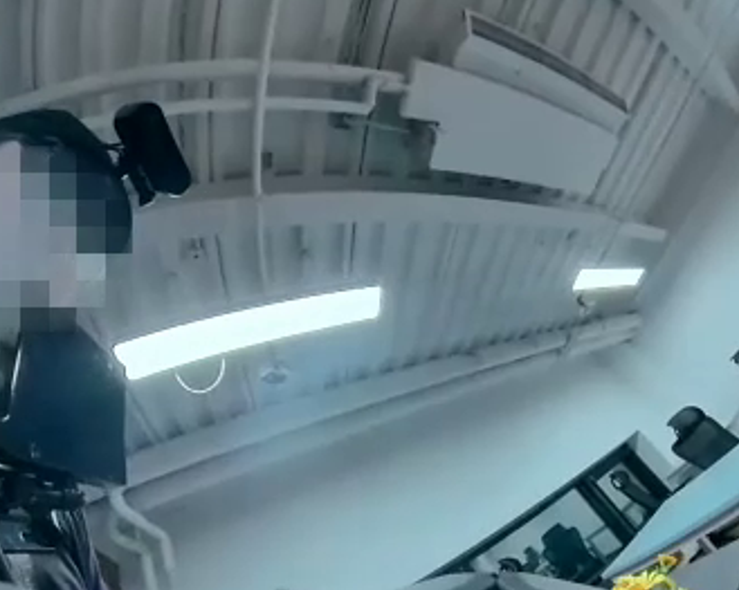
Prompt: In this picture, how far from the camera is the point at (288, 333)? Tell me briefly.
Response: Estimated at 1.58 m.

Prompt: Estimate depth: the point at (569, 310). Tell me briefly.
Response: Around 3.45 m.

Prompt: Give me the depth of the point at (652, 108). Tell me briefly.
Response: It's 2.23 m away.

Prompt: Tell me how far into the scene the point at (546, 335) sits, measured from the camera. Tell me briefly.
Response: The depth is 2.78 m.

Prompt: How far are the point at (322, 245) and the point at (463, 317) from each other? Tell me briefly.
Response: 1.39 m or so.

